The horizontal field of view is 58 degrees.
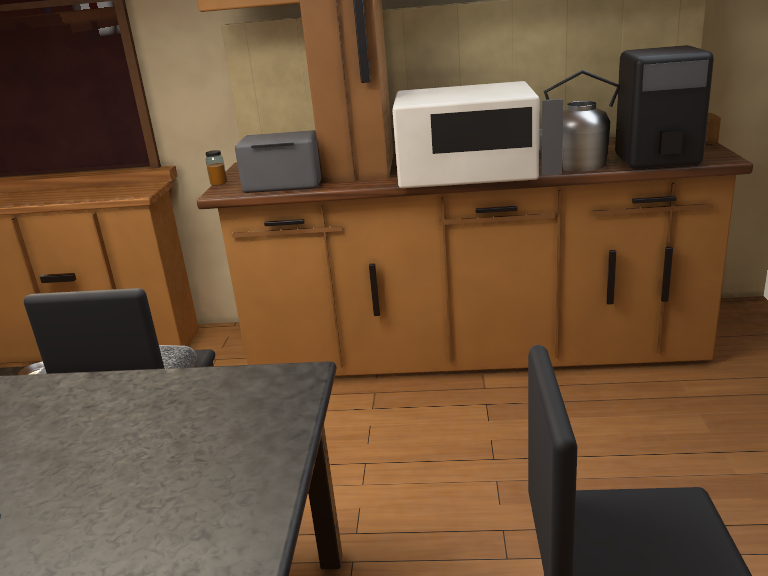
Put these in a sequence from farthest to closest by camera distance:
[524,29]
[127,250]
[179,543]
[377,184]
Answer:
[127,250]
[524,29]
[377,184]
[179,543]

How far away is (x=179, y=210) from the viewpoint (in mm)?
3871

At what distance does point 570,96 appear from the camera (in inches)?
131.67

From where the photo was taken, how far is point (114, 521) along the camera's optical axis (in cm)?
155.8

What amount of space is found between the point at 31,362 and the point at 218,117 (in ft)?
5.66

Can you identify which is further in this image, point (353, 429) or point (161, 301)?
point (161, 301)

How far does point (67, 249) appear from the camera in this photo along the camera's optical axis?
3.59 m

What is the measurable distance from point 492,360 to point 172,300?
1703 millimetres

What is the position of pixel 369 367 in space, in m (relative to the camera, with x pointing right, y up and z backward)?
(-0.071, -0.388, -3.404)

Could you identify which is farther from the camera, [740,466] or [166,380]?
[740,466]

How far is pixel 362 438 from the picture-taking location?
9.818ft

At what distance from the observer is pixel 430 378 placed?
3387 millimetres

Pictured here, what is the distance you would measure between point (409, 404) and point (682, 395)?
120.8 centimetres

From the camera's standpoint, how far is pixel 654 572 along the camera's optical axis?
1.66m

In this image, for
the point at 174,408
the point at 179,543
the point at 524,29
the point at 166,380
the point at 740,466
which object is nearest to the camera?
the point at 179,543

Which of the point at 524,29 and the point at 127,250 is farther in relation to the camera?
the point at 127,250

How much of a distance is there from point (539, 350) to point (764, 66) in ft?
8.35

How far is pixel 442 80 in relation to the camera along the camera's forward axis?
10.985 ft

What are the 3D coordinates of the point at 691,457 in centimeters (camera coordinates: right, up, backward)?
(119.1, -65.6, -270.3)

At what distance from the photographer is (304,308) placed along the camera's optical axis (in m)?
3.29

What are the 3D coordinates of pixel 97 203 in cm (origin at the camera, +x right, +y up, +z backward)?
(-141.8, 41.8, -345.4)

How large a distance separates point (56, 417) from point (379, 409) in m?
1.52

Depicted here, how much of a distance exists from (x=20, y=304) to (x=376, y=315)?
197.7 cm
